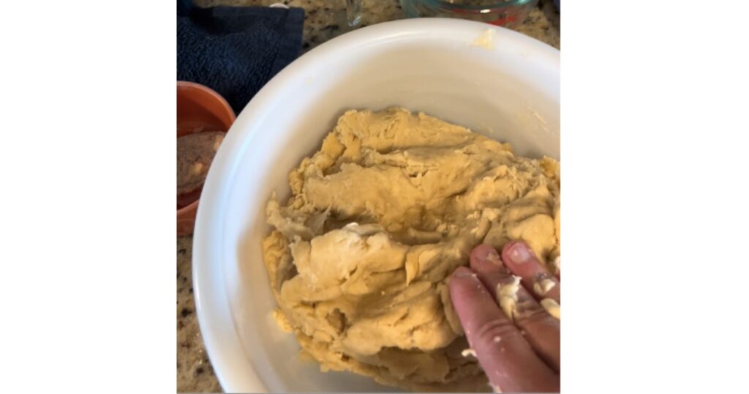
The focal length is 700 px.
width across the dough near 399,243 (centimetres): 18.3
estimated width of the white ceramic bowl (centimetres): 27.0
range the white ceramic bowl near 300,129 to the dough near 399,243 (centimetres): 10.6
camera depth of the dough near 399,243 (centimetres): 44.5
